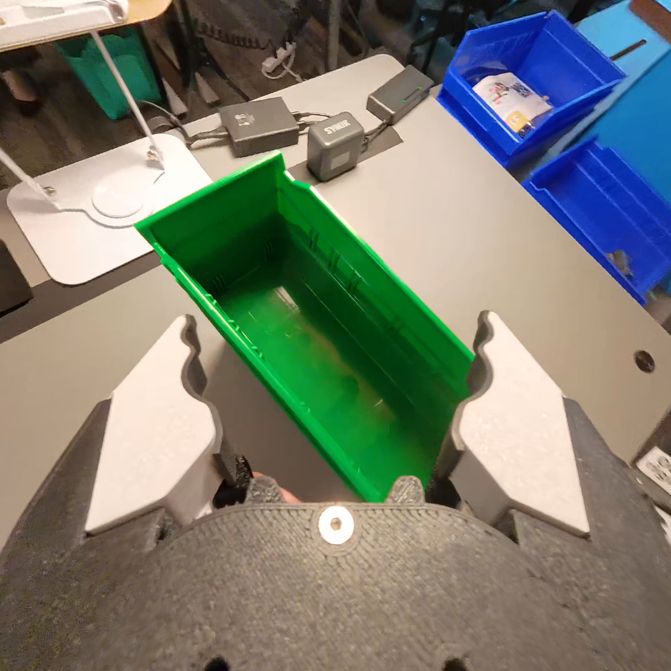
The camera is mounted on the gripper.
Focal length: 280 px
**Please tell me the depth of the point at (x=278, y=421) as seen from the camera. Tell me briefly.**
Depth: 32.5cm.

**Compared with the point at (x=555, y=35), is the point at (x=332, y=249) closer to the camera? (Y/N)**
Y

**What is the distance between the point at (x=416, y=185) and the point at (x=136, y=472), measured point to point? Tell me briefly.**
About 50.9cm, straight-line.

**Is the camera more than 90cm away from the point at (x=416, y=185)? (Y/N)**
N

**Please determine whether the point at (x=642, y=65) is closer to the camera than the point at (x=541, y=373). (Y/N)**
N

